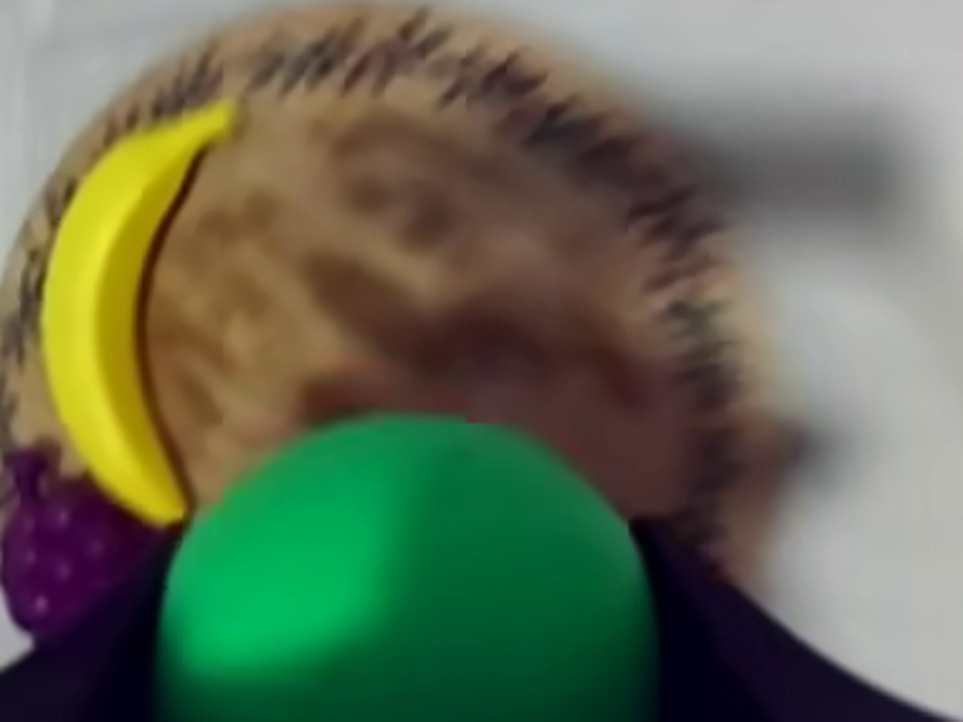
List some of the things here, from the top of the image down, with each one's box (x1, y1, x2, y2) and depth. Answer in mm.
- yellow toy banana: [43, 101, 236, 524]; 326 mm
- purple toy grapes: [0, 446, 160, 638]; 317 mm

